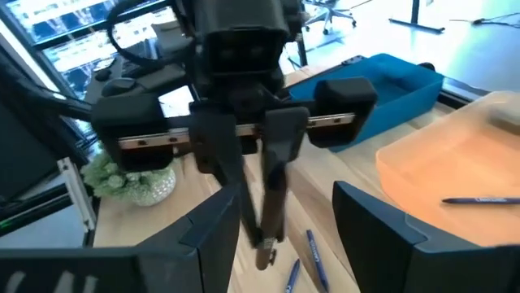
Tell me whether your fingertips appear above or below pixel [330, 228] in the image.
In the image, the fingertips are above pixel [330, 228].
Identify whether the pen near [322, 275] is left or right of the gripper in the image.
Easy: right.
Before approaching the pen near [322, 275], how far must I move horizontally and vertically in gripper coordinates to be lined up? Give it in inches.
Go 2.4 inches to the right and 8.4 inches down.
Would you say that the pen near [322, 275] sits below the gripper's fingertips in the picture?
Yes.
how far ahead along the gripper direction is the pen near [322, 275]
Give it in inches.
I'd say 6.3 inches.
